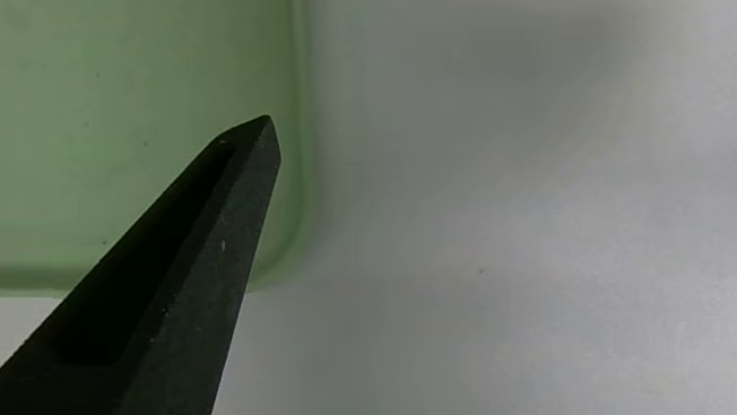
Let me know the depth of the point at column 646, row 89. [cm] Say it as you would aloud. Twenty-two centimetres.
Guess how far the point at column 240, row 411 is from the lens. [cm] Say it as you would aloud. Twenty-seven centimetres.
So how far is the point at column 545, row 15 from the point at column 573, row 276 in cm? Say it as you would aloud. Eight centimetres.
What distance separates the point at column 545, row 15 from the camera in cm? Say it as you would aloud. Twenty-two centimetres.
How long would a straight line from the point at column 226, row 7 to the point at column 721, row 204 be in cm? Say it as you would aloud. Seventeen centimetres.
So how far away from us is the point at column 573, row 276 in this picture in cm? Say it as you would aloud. Twenty-three centimetres.
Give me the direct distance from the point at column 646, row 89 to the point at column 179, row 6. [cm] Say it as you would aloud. Fifteen centimetres.
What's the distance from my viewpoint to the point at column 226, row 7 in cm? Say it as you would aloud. Twenty-five centimetres.
